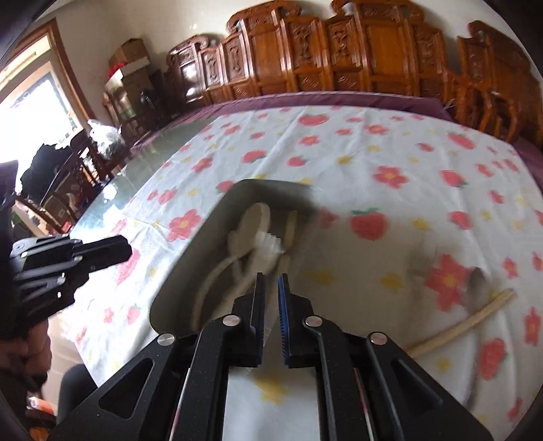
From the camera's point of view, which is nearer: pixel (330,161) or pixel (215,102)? pixel (330,161)
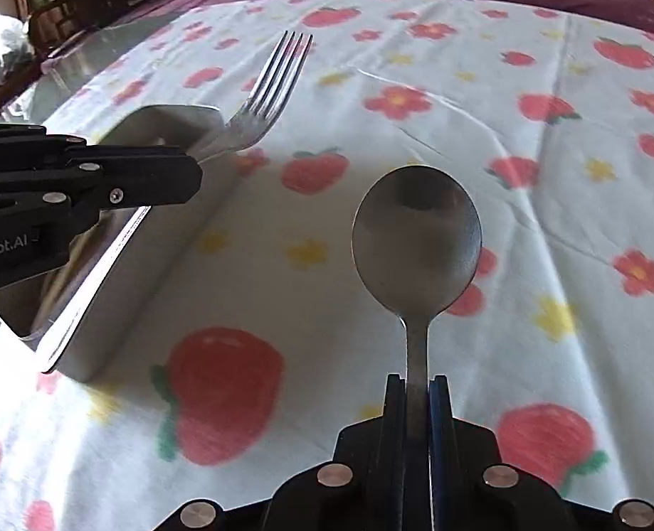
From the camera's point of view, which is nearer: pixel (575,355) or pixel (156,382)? pixel (575,355)
